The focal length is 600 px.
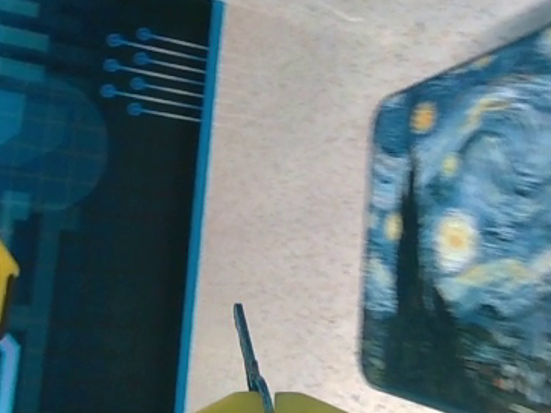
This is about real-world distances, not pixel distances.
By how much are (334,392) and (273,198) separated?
204 mm

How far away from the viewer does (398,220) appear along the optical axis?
251 mm

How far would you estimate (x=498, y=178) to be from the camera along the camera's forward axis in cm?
20.1

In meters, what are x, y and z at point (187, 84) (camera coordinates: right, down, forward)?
(-0.128, -0.177, 0.858)

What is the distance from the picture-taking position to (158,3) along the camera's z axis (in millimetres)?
849

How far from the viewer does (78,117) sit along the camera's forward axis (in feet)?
2.591

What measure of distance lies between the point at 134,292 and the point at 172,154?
0.199 metres

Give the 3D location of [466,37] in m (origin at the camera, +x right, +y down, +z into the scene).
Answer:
(0.109, -0.097, 0.340)

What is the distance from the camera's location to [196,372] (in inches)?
27.78

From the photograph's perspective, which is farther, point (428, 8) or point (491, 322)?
point (428, 8)

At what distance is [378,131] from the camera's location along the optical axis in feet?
0.895

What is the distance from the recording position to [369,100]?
0.429 metres

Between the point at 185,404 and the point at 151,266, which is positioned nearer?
the point at 185,404

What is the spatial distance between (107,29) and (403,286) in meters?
0.697

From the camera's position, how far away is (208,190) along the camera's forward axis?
0.757 metres

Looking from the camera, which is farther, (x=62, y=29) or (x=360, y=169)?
(x=62, y=29)

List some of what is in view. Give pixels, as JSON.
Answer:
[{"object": "thin silvery key", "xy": [249, 357]}]

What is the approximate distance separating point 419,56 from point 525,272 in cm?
22.8
